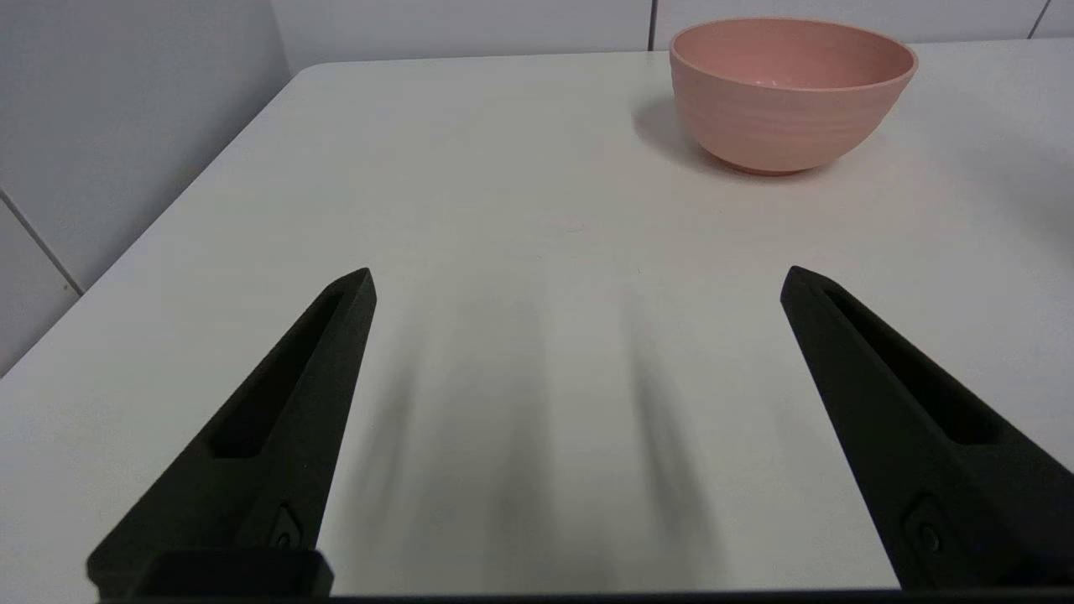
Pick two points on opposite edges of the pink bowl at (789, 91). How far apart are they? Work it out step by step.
Actual span ≈ 12.8 cm
Edges: (674, 96), (899, 96)
Span in pixels = 899 - 674 = 225 px
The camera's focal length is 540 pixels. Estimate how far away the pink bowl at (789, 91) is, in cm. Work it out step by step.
Depth = focal length · actual span / span in pixels = 540 · 12.8 / 225 = 30.7 cm
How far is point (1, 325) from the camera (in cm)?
26.2
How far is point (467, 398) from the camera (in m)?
0.231
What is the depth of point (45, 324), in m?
0.284
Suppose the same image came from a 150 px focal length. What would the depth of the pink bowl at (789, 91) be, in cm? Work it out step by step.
Depth = focal length · actual span / span in pixels = 150 · 12.8 / 225 = 8.5 cm
